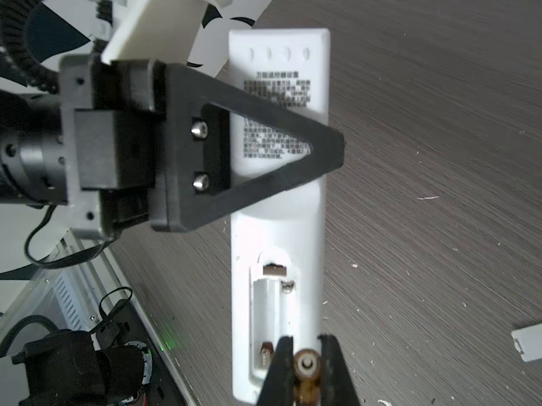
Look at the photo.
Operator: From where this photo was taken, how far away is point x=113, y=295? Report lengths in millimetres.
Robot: 528 mm.
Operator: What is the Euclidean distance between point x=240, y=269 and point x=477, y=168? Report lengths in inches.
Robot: 12.1 in.
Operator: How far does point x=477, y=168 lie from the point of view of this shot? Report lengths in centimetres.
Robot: 30.8 cm.
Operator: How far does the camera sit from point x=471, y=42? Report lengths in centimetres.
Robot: 34.3 cm.
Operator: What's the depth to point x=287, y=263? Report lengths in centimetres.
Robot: 14.5 cm.
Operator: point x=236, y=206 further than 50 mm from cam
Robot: Yes.
